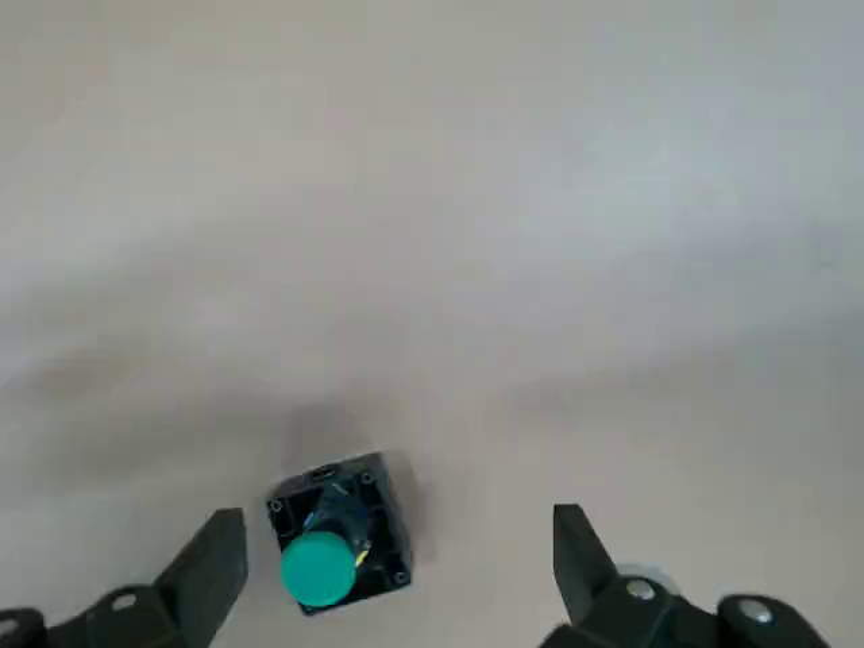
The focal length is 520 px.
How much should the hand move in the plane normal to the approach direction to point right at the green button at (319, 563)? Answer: The gripper should go 5.1 cm to the left and 8.0 cm down.
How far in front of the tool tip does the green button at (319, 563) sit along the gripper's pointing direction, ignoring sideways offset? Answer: 10.3 cm in the pointing direction.
